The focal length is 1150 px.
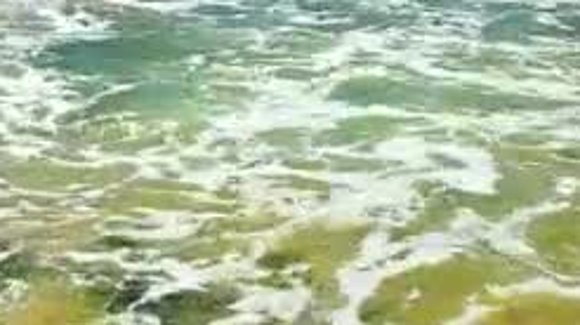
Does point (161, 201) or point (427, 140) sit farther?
point (427, 140)

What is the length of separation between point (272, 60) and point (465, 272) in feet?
22.3

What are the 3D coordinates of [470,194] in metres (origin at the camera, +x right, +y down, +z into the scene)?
(1.30, 0.23, 8.56)

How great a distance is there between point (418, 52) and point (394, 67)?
92 cm

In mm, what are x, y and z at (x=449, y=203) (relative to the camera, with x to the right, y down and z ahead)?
(1126, 292, 8362)

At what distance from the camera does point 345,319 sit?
21.2 feet

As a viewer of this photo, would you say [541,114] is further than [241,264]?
Yes

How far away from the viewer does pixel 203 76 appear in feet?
41.1

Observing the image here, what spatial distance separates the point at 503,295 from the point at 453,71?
20.8ft

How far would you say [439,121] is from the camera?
10.6 meters

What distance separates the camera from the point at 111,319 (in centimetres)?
625

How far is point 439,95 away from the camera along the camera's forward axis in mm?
11691

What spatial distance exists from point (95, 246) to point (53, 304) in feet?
3.29

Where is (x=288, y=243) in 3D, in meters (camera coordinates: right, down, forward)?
(-0.01, 0.53, 7.52)

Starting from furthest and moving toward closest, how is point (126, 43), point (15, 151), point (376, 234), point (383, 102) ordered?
point (126, 43) → point (383, 102) → point (15, 151) → point (376, 234)

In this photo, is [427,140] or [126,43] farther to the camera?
[126,43]

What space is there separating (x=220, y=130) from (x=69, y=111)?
1.69m

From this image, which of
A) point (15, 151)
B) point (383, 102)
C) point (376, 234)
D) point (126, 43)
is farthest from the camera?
point (126, 43)

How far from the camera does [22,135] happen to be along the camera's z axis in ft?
32.9

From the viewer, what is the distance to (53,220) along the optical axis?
7789mm

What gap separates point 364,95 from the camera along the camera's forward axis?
11681 mm

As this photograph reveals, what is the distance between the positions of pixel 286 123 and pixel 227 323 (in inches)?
176

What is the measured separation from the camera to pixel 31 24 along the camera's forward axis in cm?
1596
